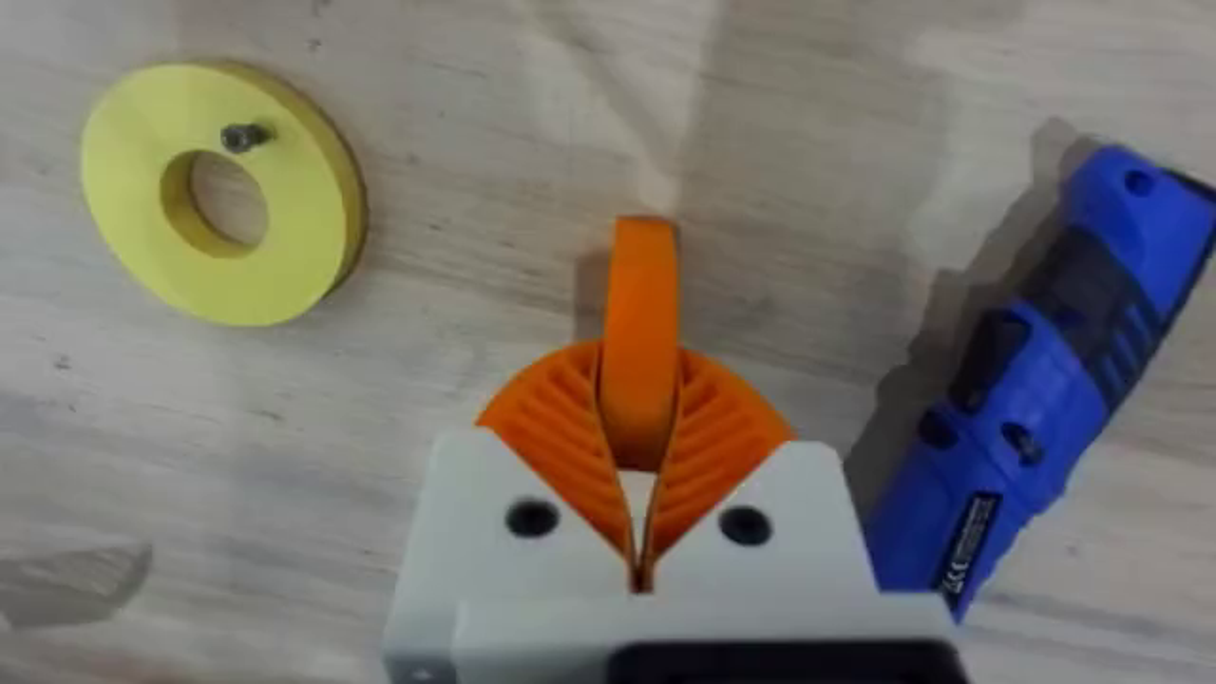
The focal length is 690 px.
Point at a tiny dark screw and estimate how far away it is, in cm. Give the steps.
Location: (242, 135)
Edges: (221, 138), (270, 138)
Size in the image = 270 - 221 = 49 px
Physical size: about 1.5 cm
Depth = focal length * physical size / size in the image = 690 * 1.5 / 49 = 21.1 cm
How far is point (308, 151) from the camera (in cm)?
22.6
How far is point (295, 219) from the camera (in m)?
0.236
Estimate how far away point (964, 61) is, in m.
0.221
